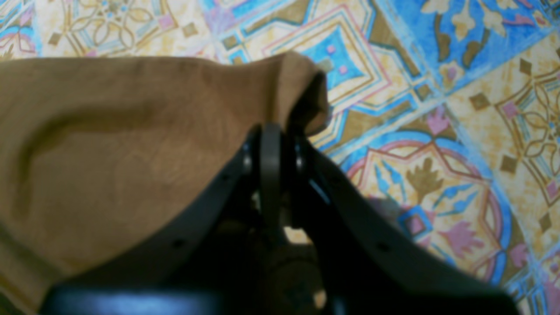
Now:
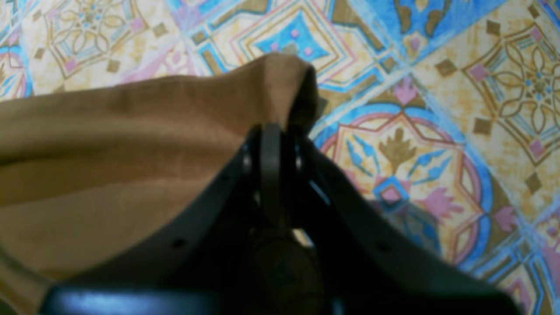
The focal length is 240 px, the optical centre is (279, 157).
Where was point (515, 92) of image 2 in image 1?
[540, 134]
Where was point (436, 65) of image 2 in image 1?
[471, 98]
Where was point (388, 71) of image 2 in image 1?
[422, 99]
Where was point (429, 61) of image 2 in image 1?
[464, 93]
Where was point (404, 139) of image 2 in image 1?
[432, 169]
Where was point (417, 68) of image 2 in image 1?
[451, 99]
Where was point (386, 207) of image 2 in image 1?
[409, 236]
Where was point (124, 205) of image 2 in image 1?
[143, 213]
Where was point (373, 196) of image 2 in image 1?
[397, 224]
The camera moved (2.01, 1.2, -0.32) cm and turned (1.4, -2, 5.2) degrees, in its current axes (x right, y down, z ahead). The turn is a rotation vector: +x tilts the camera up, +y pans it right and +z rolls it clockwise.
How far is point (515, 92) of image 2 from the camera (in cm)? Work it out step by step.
In image 1: (540, 134)
Lens distortion: too large to triangulate
Estimated depth ≈ 12.8 cm
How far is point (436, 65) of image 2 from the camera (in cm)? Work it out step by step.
In image 1: (471, 98)
Lens distortion: small
Corrected for the turn = (471, 98) rotated by (-1.4, 2, -5.2) degrees = (478, 85)
Parallax in x = 478 - 436 = 42 px
Pixels from centre = 478 - 279 = 199 px
Depth = (focal length · move right - pixels from centre · move ahead) / parallax = (240 · 2.01 - 199 · (-0.32)) / 42 = (482.4 - (-63.68)) / 42 = 546.08 / 42 = 13.0 cm
